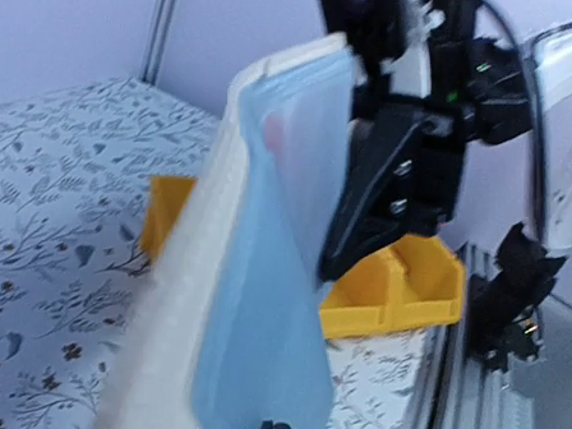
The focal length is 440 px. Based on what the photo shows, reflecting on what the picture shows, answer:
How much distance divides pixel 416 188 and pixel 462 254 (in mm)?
591

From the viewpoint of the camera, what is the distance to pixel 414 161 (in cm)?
19.1

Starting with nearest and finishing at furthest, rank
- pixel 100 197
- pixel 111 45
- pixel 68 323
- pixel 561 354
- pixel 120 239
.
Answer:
pixel 68 323
pixel 120 239
pixel 100 197
pixel 561 354
pixel 111 45

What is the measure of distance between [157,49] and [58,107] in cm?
30.5

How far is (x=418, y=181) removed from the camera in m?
0.216

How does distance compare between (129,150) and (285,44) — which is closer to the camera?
(129,150)

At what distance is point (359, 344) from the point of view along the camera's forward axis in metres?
0.447

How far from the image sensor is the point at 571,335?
635 millimetres

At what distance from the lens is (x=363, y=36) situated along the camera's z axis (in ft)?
0.566

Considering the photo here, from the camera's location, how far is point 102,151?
22.53 inches

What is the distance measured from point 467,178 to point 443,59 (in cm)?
54.6

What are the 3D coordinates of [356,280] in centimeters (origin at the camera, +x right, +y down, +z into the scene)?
(8.0, 7.3, 48.4)

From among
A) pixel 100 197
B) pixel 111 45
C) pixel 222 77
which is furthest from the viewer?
pixel 222 77

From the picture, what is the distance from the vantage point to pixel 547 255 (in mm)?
460

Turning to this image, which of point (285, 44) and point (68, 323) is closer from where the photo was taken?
point (68, 323)

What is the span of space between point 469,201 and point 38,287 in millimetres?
693

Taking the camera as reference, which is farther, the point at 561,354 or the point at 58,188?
the point at 561,354

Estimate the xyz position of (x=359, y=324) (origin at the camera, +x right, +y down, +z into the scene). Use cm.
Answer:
(7.5, 11.0, 42.6)

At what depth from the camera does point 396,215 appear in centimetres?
20.3

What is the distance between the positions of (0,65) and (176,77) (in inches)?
15.80

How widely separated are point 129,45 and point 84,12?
0.508 ft

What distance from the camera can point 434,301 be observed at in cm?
48.5

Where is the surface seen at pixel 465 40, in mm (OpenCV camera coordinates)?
(116, -109, 247)
